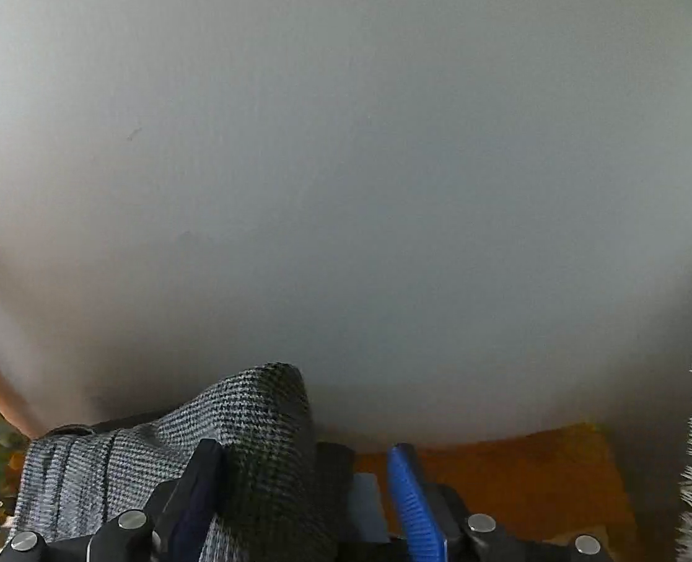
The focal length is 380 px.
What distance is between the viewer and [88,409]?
22.9cm

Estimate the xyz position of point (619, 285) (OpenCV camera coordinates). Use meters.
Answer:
(0.152, -0.005, 0.173)

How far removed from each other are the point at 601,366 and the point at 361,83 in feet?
0.73

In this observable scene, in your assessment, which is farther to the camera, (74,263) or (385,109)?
(74,263)

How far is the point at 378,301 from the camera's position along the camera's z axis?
18.2 centimetres

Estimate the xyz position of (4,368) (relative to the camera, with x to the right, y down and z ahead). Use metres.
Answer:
(-0.261, 0.054, 0.201)

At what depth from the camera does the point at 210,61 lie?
11.4 centimetres

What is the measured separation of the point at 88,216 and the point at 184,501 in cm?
13.7

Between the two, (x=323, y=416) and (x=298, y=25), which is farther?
(x=323, y=416)

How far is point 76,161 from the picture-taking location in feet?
0.42

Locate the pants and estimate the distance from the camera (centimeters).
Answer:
(261, 476), 10.4 centimeters

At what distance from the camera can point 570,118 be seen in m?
0.12

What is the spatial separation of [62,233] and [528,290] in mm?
231

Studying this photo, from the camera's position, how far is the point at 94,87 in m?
0.11

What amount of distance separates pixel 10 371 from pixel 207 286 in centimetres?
19.9

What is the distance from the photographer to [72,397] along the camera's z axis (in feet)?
0.72

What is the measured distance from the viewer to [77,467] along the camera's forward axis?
146 mm

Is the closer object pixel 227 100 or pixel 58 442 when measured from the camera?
pixel 227 100
